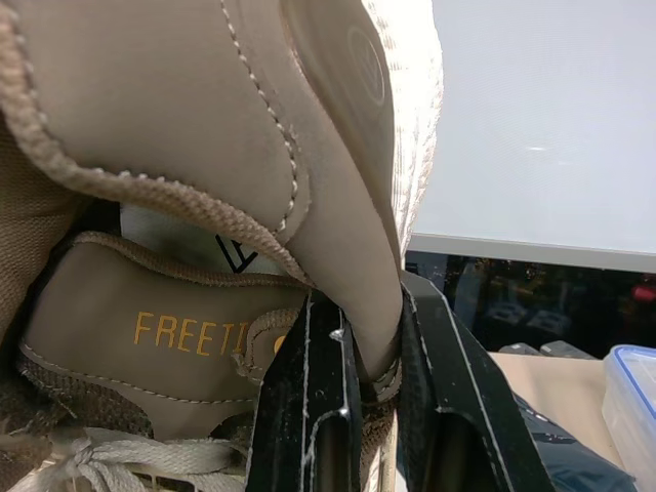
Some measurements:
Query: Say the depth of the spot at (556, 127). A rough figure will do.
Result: 19 inches
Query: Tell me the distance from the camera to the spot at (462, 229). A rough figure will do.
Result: 21 inches
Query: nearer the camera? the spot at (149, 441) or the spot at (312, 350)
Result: the spot at (312, 350)
